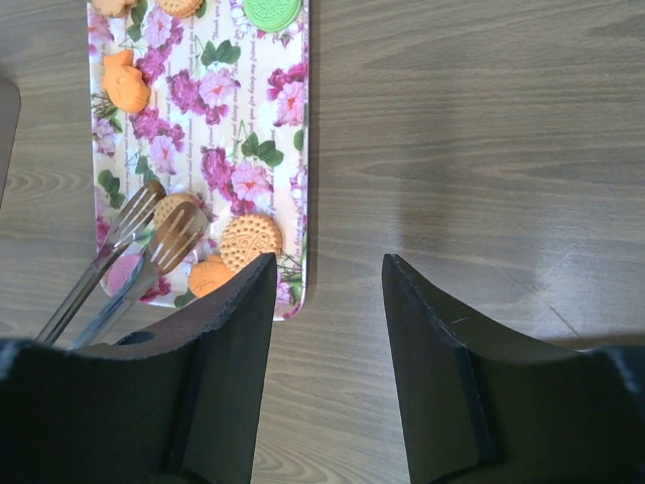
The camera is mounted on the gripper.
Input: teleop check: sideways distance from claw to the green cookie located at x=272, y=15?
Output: 3.8 centimeters left
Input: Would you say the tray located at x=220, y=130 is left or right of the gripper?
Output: left
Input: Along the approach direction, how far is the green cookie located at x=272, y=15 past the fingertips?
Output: 22.7 centimeters
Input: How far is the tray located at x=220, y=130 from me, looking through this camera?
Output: 31.4 centimeters
